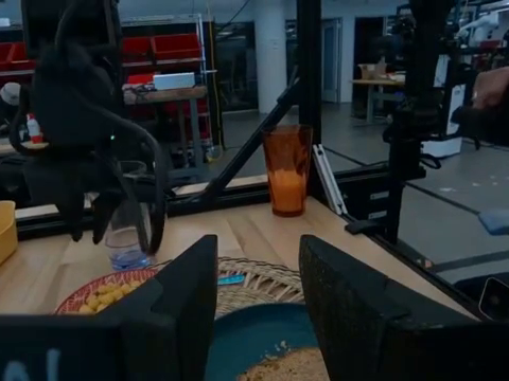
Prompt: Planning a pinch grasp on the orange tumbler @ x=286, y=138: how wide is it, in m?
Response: 0.072

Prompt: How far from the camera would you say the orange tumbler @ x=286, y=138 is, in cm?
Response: 59.3

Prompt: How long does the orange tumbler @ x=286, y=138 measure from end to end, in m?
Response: 0.169

